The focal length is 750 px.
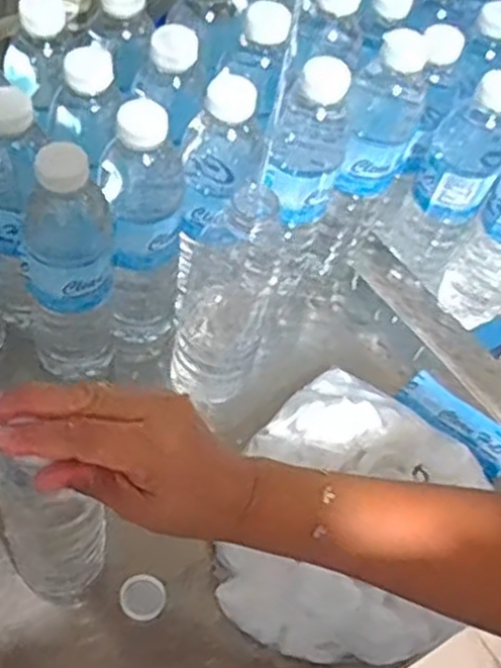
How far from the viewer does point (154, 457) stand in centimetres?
34.7

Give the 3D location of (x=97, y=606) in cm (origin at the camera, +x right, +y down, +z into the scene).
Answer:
(-11.3, 20.4, 52.9)

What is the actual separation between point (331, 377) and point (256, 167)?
17.2cm

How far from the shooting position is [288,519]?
0.391 m

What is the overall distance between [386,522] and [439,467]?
17.5 cm

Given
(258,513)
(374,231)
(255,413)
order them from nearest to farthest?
(258,513), (255,413), (374,231)

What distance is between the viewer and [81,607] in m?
0.527

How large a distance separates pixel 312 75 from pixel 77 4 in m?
0.207

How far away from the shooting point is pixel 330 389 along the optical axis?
60.1cm

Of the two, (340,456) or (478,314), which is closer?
(340,456)

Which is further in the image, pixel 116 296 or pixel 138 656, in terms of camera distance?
pixel 116 296

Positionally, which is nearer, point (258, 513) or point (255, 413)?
point (258, 513)

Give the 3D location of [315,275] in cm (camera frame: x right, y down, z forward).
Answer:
(5.5, -4.8, 69.7)

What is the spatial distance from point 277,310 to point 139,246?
7.33 inches

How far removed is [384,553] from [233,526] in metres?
0.079

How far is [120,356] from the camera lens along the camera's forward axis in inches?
24.12

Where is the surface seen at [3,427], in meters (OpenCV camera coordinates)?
(-0.115, 0.043, 0.338)

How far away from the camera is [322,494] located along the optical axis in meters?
0.398

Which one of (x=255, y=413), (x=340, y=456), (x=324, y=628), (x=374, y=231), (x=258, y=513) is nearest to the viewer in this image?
(x=258, y=513)

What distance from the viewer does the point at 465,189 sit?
659mm

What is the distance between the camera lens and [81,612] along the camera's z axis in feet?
1.728

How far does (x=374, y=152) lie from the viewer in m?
0.600

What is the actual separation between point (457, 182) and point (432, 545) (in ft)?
1.164
